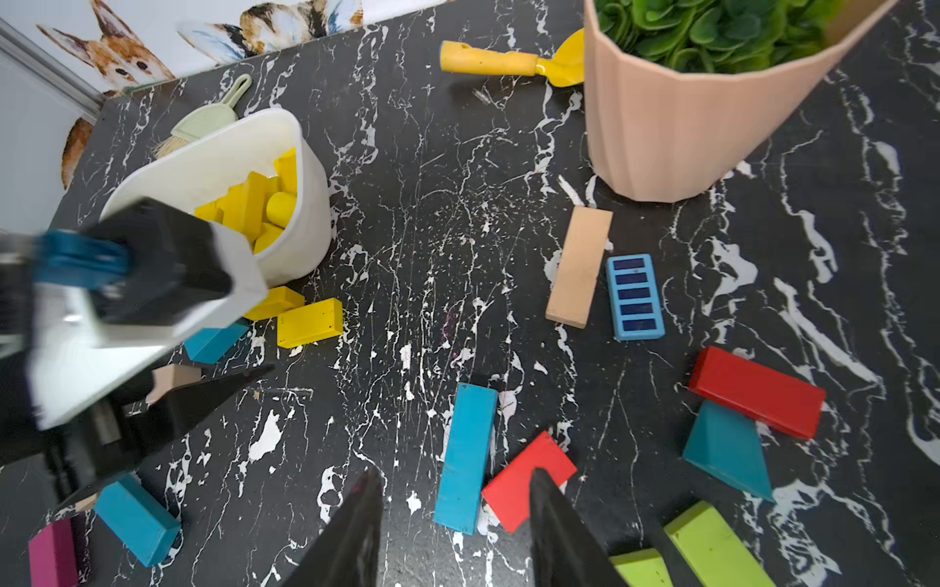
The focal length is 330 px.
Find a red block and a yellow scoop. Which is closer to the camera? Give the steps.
Red block: at (739, 384), depth: about 20.4 cm
Yellow scoop: at (461, 59), depth: about 33.6 cm
Depths: 20.4 < 33.6
Answer: red block
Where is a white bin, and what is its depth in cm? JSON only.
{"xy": [191, 178], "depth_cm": 36.5}
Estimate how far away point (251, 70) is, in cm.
48.0
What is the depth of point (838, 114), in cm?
25.2
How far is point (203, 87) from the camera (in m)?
0.498
